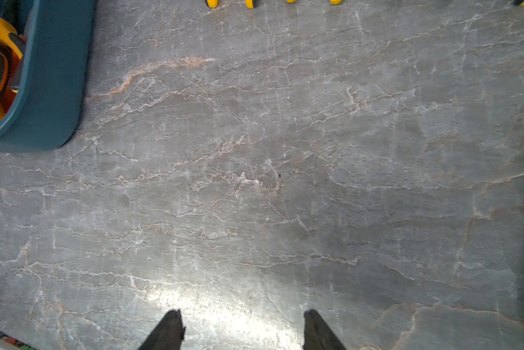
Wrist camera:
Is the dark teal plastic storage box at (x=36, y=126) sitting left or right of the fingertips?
Easy: left.
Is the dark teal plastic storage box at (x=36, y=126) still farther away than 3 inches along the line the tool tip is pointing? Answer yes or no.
Yes
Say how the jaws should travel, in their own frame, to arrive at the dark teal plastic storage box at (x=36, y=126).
It's 7.4 inches to the left, 1.7 inches up and 6.0 inches forward.
